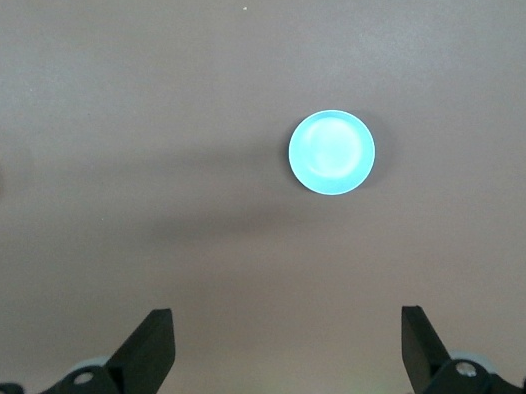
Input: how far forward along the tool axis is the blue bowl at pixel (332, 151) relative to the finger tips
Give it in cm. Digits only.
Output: 42.6
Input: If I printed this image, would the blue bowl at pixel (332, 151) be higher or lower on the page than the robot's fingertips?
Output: higher
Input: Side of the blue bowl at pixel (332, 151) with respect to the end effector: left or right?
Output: right
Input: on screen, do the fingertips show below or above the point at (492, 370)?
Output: above
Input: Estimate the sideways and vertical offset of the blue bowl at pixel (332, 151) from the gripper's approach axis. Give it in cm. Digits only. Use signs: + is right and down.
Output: [4.3, -4.2]
